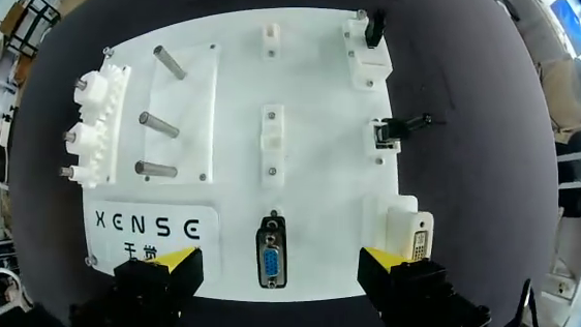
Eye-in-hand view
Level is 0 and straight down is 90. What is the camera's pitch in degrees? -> Roughly 83 deg.
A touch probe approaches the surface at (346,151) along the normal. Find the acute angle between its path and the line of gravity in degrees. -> Roughly 1 deg.
